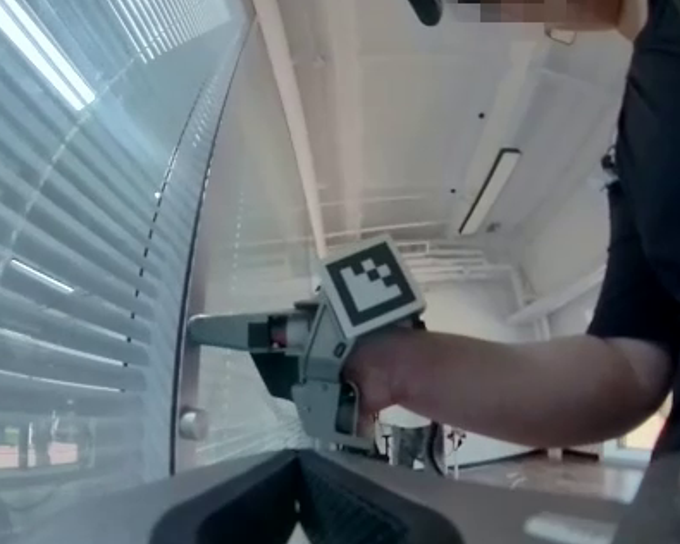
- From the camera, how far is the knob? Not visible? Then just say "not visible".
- 176 millimetres.
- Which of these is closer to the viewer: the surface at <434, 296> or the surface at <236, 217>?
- The surface at <236, 217>.
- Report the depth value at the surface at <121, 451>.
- 126 millimetres.
